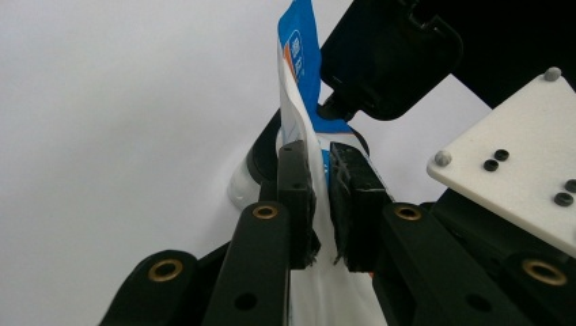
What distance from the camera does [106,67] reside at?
24.9 centimetres

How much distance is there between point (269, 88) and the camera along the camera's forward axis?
1.003 ft

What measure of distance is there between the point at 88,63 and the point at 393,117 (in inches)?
9.81

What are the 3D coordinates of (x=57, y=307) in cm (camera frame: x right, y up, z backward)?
(-14.2, -8.9, -18.0)

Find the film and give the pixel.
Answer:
(299,74)

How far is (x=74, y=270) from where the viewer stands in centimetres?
18.9

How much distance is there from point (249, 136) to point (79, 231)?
0.488 feet

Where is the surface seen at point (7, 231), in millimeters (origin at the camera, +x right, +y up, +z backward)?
(-177, -43, -185)

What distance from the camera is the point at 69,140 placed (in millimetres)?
218

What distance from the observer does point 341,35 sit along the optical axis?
7.38 inches

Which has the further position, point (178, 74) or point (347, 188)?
point (178, 74)

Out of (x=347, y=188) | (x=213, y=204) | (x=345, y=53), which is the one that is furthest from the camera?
(x=213, y=204)

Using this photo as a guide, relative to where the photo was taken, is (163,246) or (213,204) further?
(213,204)

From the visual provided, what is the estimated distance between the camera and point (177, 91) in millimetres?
265

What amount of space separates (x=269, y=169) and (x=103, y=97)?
0.162m

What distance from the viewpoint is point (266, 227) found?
0.221 ft

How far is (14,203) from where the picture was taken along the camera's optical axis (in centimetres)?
19.1

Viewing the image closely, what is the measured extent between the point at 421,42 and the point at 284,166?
13.5 cm
